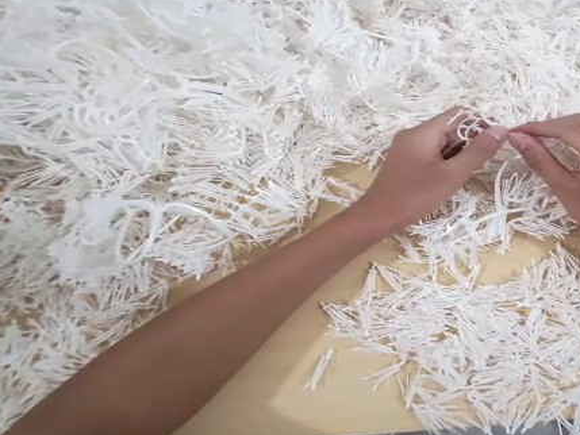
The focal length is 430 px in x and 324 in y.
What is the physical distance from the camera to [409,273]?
0.323 meters

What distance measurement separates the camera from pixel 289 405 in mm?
324

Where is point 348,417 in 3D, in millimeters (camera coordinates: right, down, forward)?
(42, 176, 310)

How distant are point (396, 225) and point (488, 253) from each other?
0.087 m

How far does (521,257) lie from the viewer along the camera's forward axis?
0.992 ft

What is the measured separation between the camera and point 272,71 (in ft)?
1.036

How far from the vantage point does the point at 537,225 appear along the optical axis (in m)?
0.289

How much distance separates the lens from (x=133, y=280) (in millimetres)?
379

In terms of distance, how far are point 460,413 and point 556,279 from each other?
13.7 centimetres

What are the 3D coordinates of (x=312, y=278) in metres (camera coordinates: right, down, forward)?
(0.017, 0.055, 0.310)

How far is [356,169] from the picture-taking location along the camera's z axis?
14.06 inches

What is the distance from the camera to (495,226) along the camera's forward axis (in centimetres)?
29.5

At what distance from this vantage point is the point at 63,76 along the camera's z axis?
0.321 meters

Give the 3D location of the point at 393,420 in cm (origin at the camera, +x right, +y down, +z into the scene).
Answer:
(7.0, 17.9, 30.1)
